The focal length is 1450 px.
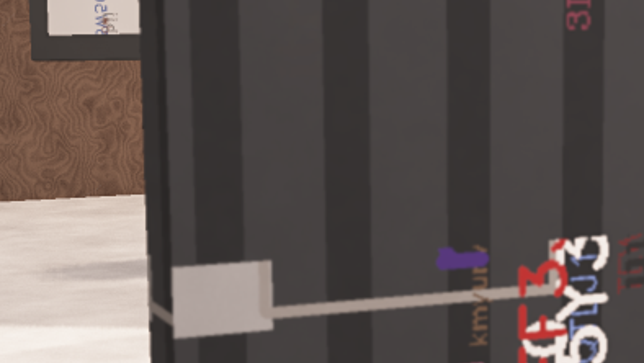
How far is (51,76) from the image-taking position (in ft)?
4.646

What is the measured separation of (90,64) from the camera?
4.687 ft

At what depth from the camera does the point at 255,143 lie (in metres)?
0.278

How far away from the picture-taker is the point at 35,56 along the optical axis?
67.2 centimetres

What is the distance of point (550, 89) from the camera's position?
0.299 metres

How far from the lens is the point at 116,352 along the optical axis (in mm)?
723

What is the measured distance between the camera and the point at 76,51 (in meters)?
0.669

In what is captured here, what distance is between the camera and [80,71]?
4.678ft

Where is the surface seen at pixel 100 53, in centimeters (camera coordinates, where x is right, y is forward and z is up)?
(-10.1, 66.7, 5.9)

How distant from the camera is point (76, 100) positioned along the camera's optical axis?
56.16 inches
